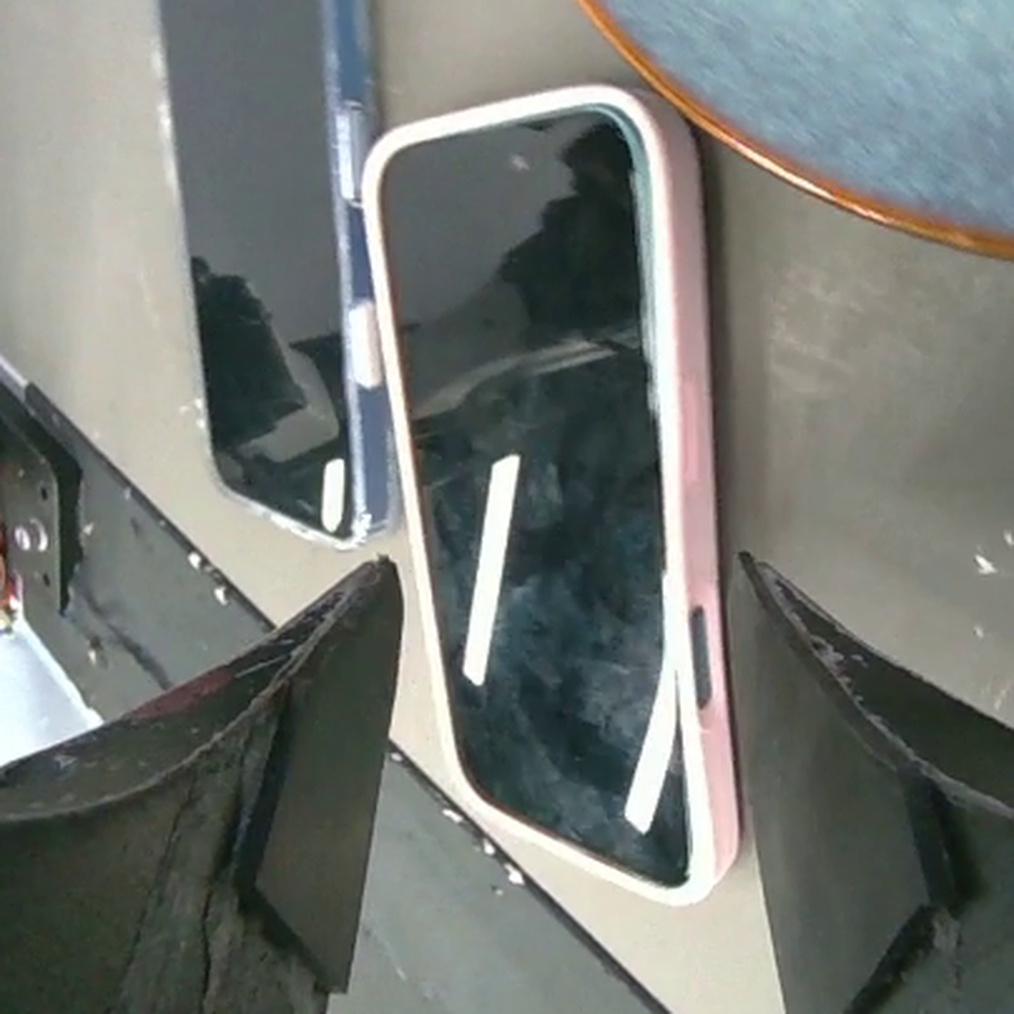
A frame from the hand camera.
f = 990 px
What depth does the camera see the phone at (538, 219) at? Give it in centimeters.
17.2 cm.
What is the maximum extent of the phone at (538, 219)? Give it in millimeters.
151 mm.
